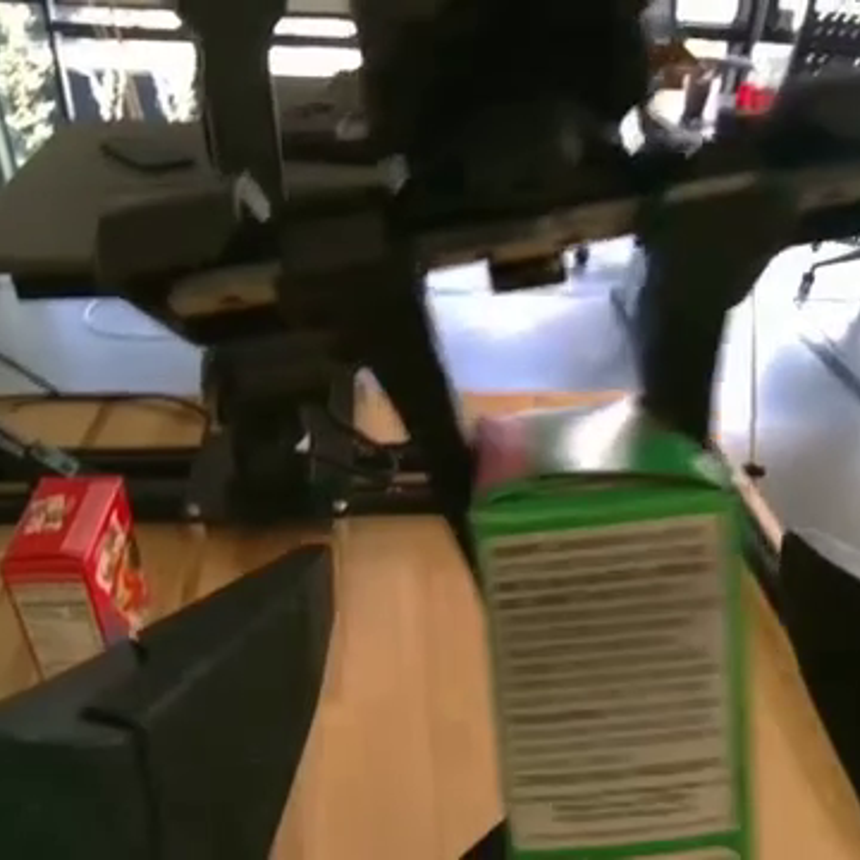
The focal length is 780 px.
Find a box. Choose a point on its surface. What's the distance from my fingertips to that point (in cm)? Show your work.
Where the fingertips would meet: at (564, 565), depth: about 10.9 cm
Box: at (607, 505), depth: about 12.8 cm
Ahead = object depth - fingertip depth = 12.8 - 10.9 = 1.9 cm
Right of the fingertips: about 0.9 cm
Down from the fingertips: about -0.7 cm
Distance = sqrt(ahead^2 + right^2 + down^2) = sqrt(1.9^2 + 0.9^2 + (-0.7)^2) = 2.2 cm
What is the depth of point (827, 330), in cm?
301.2
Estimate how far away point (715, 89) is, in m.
2.376
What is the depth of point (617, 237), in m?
0.186
